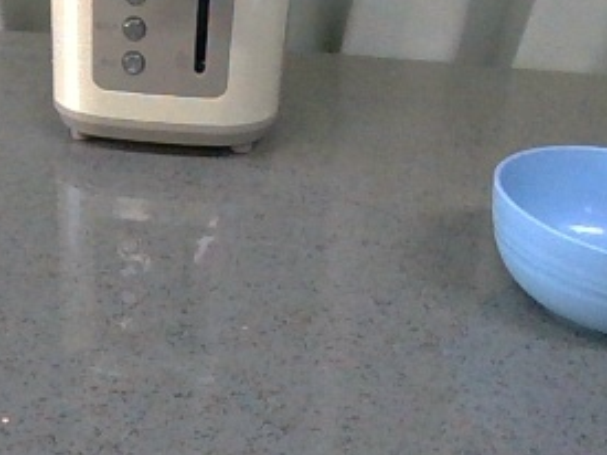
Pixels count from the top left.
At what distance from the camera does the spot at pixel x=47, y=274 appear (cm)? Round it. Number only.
43
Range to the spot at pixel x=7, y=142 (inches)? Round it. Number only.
23
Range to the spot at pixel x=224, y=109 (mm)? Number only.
559
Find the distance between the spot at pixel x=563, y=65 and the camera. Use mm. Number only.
852
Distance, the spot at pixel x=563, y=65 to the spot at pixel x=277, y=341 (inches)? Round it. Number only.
22
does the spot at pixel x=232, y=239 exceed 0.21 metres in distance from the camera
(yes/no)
yes
